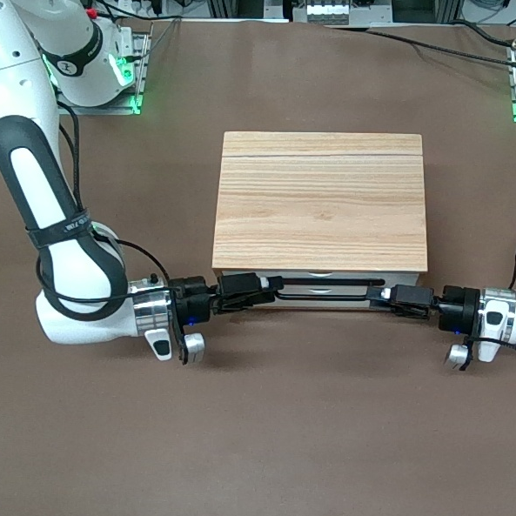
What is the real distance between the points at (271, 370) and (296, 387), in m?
0.06
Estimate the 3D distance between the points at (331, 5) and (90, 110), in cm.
129.8
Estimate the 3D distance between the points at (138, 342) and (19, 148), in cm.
51.2
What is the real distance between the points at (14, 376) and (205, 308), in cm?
46.7
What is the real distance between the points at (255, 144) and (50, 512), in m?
0.73
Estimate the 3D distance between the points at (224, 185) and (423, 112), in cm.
54.4
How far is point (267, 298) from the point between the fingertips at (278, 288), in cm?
3.7
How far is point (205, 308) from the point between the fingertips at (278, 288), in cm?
13.2
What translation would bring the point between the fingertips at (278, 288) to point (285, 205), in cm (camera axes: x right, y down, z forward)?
1.3, -13.8, 0.2
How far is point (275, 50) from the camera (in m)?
1.31
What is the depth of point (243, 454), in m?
1.03
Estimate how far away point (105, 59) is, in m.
1.20
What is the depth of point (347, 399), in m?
1.06
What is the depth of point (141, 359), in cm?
108.7
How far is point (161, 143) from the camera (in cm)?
123.7
